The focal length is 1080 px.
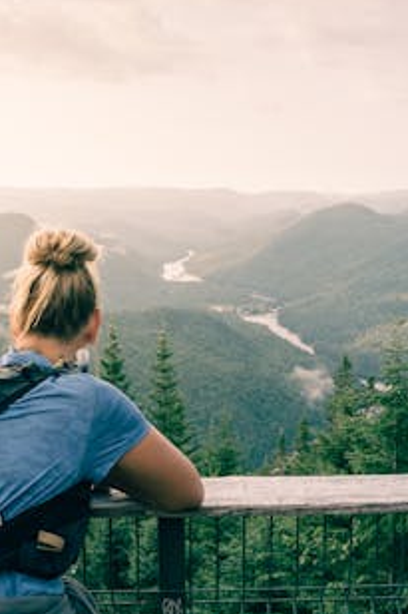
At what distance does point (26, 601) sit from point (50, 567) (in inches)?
3.6

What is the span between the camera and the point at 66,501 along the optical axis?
2.36 metres

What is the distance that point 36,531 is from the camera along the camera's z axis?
232 cm

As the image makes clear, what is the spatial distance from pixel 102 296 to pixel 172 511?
0.55m

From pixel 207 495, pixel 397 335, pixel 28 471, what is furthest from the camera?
pixel 397 335

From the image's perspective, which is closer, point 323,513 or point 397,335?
point 323,513

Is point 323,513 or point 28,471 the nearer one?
point 28,471

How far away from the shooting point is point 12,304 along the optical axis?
2547mm

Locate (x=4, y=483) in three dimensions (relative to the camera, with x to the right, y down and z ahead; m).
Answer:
(-0.43, 0.38, 2.28)

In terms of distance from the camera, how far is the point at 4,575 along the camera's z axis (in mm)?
2307

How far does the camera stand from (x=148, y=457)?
2.46 m

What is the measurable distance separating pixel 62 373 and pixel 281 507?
730 millimetres

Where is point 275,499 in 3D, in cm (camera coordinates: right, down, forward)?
(19, 50, 282)

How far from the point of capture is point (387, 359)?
2541cm

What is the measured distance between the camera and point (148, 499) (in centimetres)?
256

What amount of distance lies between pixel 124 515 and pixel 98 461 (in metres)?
0.38

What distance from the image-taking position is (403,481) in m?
2.96

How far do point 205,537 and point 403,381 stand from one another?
18.8ft

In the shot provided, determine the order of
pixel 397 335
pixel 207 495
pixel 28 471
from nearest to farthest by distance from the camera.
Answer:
pixel 28 471, pixel 207 495, pixel 397 335

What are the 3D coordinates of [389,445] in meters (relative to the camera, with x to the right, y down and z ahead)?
(4.13, 3.09, 24.14)

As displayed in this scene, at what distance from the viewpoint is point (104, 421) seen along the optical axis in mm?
2394

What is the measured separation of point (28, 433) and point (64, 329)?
323 millimetres
